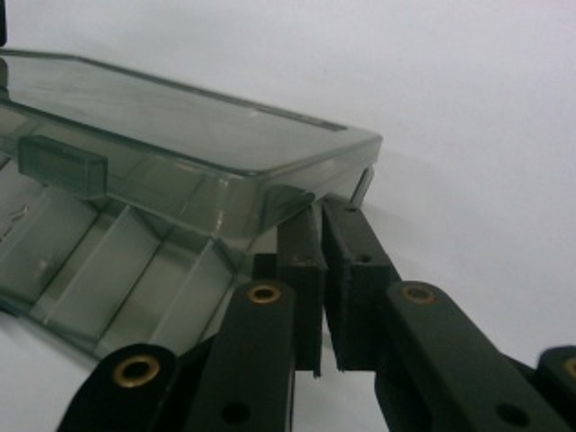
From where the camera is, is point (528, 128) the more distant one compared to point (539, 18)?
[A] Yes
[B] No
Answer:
[B]
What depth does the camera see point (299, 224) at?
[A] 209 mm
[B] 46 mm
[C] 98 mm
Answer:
[C]
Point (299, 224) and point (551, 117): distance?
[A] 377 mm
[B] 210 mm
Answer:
[B]
